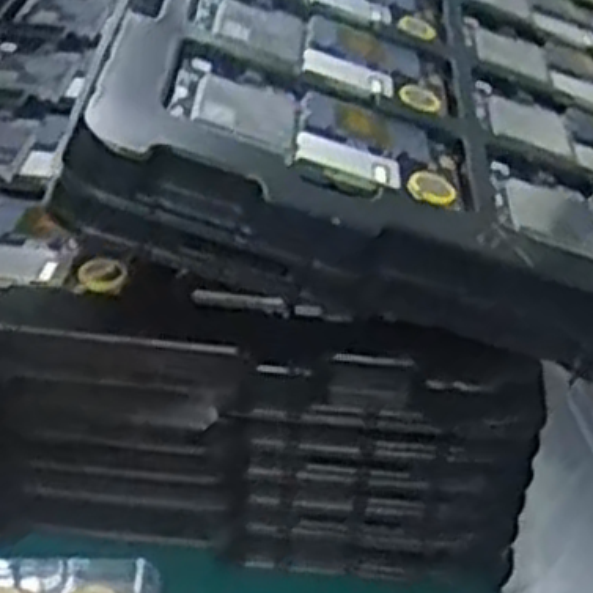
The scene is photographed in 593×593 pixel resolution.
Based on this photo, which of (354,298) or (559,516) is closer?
(354,298)

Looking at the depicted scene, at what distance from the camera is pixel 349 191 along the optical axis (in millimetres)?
452

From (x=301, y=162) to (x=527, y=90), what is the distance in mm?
181

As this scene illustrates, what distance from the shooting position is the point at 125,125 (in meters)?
0.424

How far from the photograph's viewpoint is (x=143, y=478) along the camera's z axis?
0.490 metres

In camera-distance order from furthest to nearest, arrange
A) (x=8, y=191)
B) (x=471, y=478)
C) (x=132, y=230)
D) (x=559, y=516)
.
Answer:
1. (x=559, y=516)
2. (x=8, y=191)
3. (x=471, y=478)
4. (x=132, y=230)

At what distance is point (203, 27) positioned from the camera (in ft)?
1.714

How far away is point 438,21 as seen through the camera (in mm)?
614

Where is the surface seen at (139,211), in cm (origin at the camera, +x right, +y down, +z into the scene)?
(-5.6, -3.0, 41.5)

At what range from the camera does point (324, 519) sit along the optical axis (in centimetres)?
48.4

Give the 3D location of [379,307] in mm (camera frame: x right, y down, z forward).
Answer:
(32, 4, 439)

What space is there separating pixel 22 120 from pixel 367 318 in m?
0.242

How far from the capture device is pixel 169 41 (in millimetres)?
481

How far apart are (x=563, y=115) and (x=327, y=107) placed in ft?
0.496

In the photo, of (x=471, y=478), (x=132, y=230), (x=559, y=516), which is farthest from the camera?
(x=559, y=516)

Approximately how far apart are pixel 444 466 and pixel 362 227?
4.28 inches

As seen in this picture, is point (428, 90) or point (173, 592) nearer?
point (173, 592)

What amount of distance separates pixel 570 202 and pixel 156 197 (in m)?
0.196

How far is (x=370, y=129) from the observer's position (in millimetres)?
488

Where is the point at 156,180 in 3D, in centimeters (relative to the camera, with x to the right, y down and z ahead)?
(-5.0, -4.2, 41.8)

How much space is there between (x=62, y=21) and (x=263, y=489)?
34.0cm

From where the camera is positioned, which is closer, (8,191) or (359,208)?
(359,208)

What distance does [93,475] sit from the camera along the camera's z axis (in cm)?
49.2
